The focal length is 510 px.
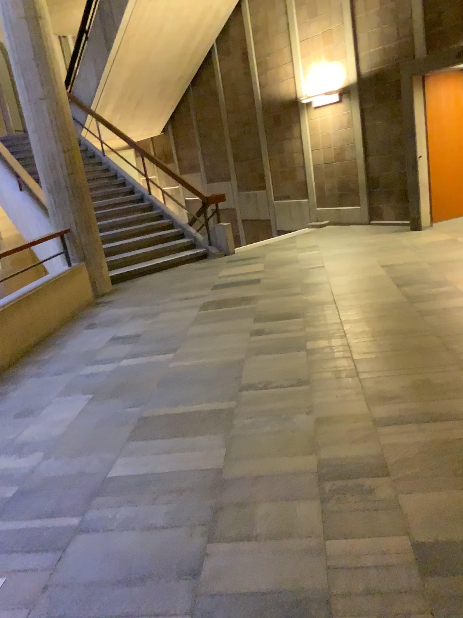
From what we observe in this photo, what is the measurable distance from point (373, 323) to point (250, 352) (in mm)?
992

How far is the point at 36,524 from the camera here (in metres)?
2.29

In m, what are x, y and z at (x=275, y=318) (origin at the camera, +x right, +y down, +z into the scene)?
(0.39, 0.15, 4.52)

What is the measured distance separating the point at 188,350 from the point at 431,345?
1824 mm

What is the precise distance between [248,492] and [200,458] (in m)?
0.40

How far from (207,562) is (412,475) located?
93 centimetres

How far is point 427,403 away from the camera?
107 inches

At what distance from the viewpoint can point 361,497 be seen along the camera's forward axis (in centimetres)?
209

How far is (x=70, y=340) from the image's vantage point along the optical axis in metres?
4.93

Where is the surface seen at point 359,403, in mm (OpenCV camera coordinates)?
(717, 560, 2844)

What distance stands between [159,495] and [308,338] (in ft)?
6.40

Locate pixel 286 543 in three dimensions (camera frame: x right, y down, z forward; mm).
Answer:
(212, 900, 1913)

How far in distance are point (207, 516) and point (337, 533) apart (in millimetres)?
542

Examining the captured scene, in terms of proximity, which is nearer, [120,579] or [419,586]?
[419,586]

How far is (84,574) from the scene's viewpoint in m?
1.94

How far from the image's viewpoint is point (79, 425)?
10.4 ft

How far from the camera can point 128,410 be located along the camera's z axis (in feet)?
10.6

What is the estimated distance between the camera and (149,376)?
12.2ft

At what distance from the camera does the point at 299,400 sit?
2992 millimetres
